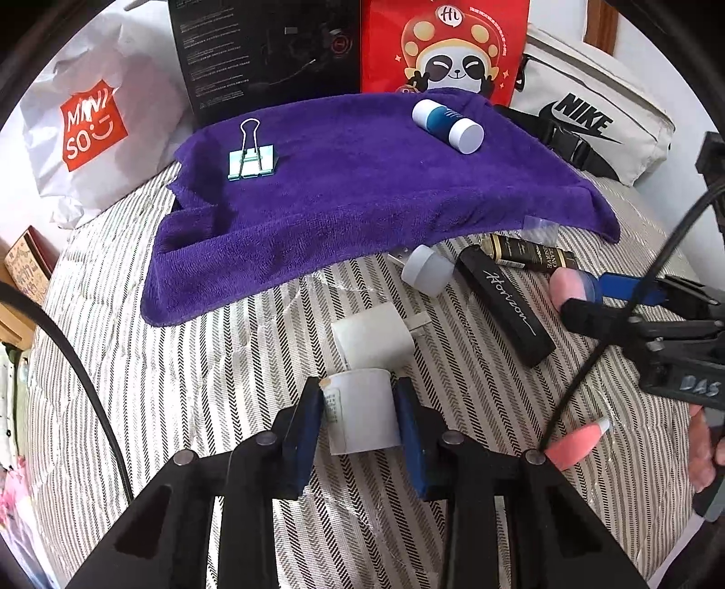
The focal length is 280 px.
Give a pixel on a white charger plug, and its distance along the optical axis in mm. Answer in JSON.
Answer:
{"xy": [376, 335], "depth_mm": 112}

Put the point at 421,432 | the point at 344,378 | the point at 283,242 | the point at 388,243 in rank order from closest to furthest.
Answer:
the point at 421,432 → the point at 344,378 → the point at 283,242 → the point at 388,243

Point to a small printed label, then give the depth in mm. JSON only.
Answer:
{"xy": [333, 408], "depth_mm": 98}

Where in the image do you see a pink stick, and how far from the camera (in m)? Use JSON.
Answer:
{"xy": [576, 444], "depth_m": 0.093}

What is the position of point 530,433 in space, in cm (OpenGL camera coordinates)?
(8.7, -6.0, -11.1)

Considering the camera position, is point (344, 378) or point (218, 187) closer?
point (344, 378)

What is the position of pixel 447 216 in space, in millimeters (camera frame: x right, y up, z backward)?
(52, 57, -149)

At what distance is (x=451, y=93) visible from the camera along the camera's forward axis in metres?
0.249

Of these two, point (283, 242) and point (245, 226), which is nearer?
point (283, 242)

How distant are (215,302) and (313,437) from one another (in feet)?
0.337

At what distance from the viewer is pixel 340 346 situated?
0.116 metres

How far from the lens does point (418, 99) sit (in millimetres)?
246

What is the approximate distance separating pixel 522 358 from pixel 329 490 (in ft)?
0.386

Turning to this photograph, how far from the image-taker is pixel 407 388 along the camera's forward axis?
0.101 metres

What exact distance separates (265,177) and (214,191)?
45 millimetres

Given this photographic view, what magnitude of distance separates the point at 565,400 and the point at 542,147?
241mm

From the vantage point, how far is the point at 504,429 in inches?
4.47

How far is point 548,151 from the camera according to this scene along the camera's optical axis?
19.2 cm

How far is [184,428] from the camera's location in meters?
0.115

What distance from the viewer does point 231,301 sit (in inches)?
5.87
